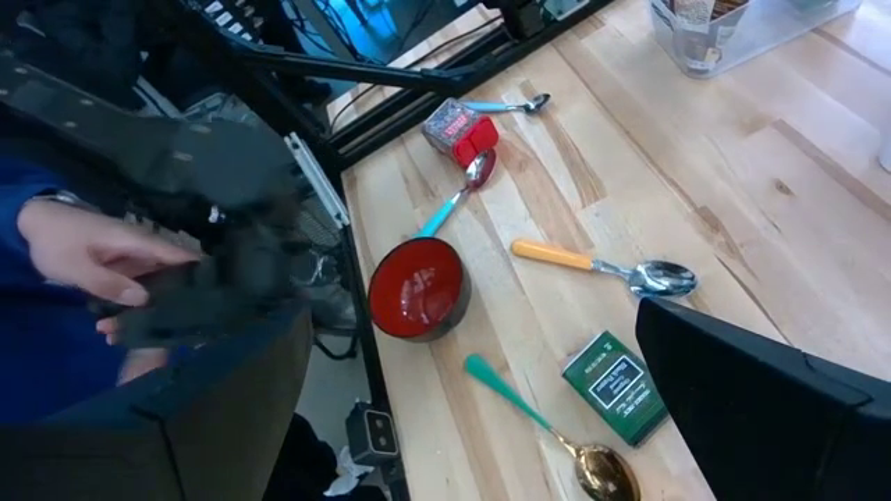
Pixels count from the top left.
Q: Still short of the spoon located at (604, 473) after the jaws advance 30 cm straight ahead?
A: No
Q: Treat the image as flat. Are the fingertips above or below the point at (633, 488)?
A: Above
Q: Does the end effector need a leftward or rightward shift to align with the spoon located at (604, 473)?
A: right
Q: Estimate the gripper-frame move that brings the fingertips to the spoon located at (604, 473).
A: Right 11.9 cm; down 24.1 cm; forward 17.8 cm
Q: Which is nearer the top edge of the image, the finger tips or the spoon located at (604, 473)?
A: The finger tips
